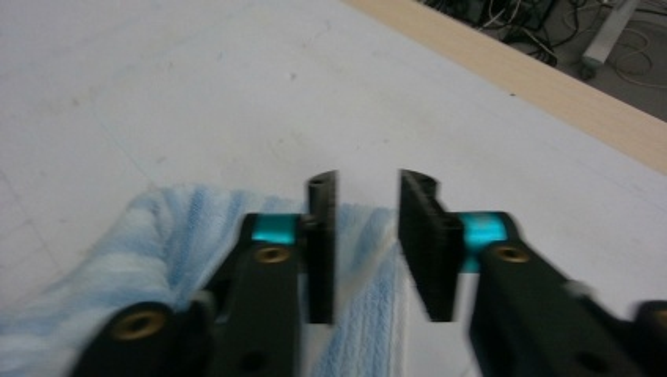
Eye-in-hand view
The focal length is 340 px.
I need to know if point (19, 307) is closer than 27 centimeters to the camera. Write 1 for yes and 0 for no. 1
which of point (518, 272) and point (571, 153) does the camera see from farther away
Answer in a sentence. Seen from the camera, of point (518, 272) and point (571, 153) the further one is point (571, 153).
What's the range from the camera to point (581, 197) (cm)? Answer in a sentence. Measured from the camera, point (581, 197) is 18.3 centimeters away.
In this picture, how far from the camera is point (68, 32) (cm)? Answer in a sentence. From where the picture was taken, point (68, 32) is about 26.8 centimeters away.
